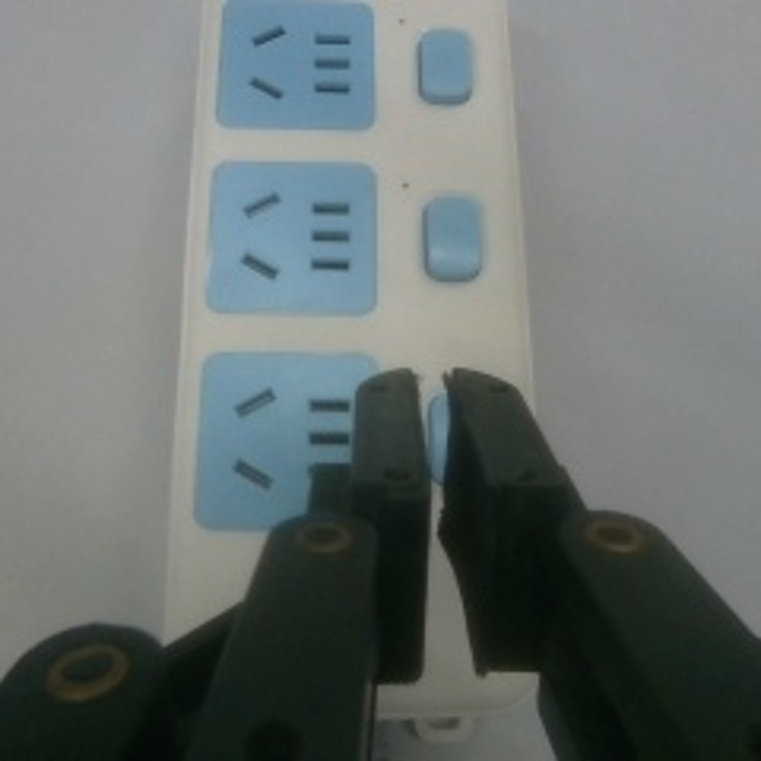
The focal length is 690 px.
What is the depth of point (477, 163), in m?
0.15
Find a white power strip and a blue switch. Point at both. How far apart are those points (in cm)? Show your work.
White power strip: at (353, 258), depth ≈ 14.0 cm
Blue switch: at (442, 45), depth ≈ 15.3 cm
Difference across the image ≈ 5.4 cm
Depth difference = 15.3 − 14.0 = 1.3 cm
Straight-line distance = √(difference across the image² + depth difference²) = √(5.4² + 1.3²) = 5.6 cm
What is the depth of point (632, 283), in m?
0.17
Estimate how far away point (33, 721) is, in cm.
5.2
